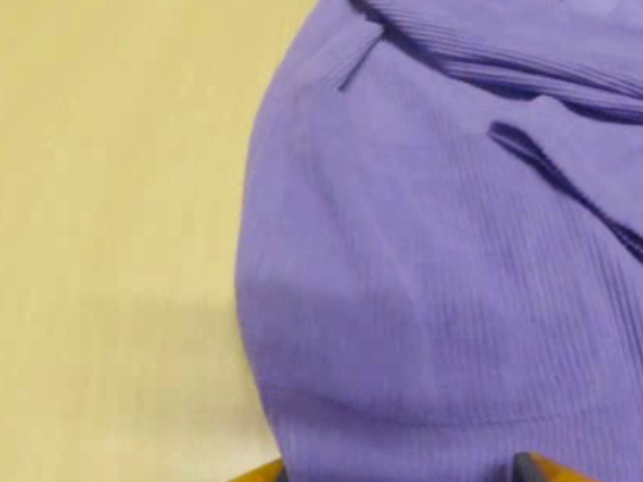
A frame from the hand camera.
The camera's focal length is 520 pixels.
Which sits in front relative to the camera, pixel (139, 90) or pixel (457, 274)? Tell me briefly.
Pixel (457, 274), I think.
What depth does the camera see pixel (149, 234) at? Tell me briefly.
Depth: 20.1 cm.
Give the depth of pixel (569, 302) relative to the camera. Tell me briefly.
Roughly 16.2 cm from the viewpoint.
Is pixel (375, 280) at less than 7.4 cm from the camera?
no
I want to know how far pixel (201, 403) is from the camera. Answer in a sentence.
The depth is 15.6 cm.
